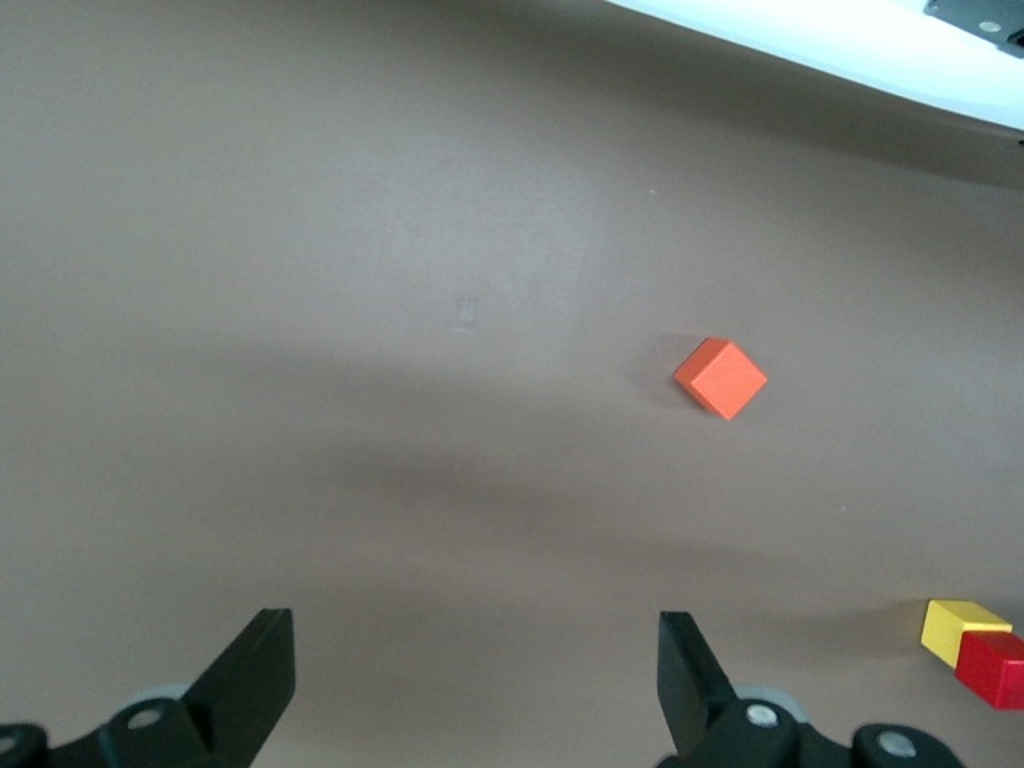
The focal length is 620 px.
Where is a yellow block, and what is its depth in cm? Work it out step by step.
Location: (951, 616)
Opposite edges: (944, 660), (976, 605)
Size in pixels = √((976 − 944)² + (660 − 605)²) = 64 px
Physical size ≈ 6.4 cm
Distance = focal length × physical size ÷ size in pixels = 620 × 6.4 ÷ 64 = 62.0 cm
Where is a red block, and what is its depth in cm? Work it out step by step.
Location: (989, 663)
Opposite edges: (989, 632), (989, 703)
Size in pixels = 703 − 632 = 71 px
Physical size ≈ 6.1 cm
Distance = focal length × physical size ÷ size in pixels = 620 × 6.1 ÷ 71 = 53.3 cm
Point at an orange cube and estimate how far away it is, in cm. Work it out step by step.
Location: (716, 375)
Opposite edges: (695, 351), (747, 403)
Size in pixels = √((747 − 695)² + (403 − 351)²) = 74 px
Physical size ≈ 6.3 cm
Distance = focal length × physical size ÷ size in pixels = 620 × 6.3 ÷ 74 = 52.8 cm
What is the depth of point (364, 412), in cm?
55.2
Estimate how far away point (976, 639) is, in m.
0.577
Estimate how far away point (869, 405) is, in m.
0.591
